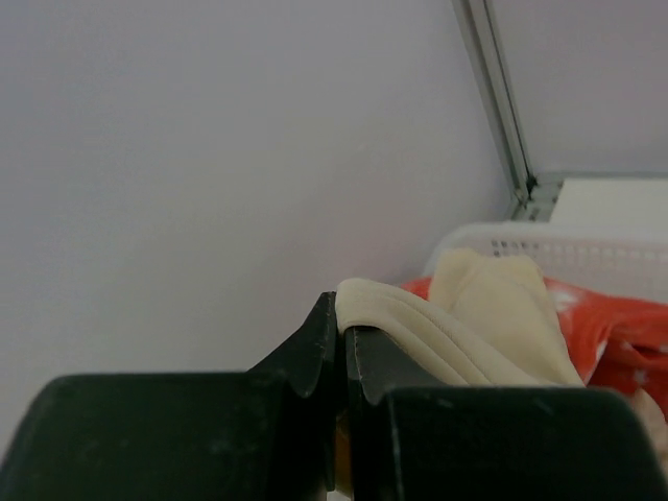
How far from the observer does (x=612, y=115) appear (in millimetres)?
493

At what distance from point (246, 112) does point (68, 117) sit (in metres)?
0.111

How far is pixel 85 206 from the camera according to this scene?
0.718 feet

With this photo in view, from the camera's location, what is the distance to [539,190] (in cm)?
60.5

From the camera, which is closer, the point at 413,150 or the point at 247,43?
the point at 247,43

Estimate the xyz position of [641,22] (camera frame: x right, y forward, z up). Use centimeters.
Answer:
(30.6, 40.9, 23.2)

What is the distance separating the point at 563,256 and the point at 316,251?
238 millimetres

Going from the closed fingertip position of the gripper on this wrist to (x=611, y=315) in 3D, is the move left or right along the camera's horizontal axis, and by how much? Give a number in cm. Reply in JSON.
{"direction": "right", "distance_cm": 16.1}

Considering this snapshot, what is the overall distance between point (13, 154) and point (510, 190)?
0.611 meters

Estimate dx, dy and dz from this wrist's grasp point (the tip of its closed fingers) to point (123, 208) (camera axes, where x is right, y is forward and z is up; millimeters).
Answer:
(-125, 84, 44)

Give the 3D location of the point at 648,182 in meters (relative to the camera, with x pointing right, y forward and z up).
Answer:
(0.387, 0.504, 0.086)

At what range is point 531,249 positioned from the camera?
1.339 ft

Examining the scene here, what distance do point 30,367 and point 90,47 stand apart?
0.170 m

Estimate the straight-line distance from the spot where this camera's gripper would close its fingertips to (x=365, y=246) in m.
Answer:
0.252

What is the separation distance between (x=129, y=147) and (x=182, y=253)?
0.071 m

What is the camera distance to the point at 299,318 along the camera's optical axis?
13.66 inches

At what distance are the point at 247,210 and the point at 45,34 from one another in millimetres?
147

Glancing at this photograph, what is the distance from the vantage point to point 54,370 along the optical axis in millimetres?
218

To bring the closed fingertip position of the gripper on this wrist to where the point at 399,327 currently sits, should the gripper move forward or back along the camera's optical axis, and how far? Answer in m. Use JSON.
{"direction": "back", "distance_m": 0.032}

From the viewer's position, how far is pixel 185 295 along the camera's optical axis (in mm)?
268

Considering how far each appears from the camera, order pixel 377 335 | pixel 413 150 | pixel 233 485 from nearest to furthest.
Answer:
pixel 233 485, pixel 377 335, pixel 413 150

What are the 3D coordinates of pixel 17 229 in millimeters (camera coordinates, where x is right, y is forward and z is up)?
(-158, 198, 11)

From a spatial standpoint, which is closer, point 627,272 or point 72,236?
point 72,236

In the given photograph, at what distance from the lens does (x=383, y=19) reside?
0.375 m

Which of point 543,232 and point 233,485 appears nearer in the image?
point 233,485

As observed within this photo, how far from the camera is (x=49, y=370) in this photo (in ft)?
0.709

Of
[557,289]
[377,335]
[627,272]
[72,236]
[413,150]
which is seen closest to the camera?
[377,335]
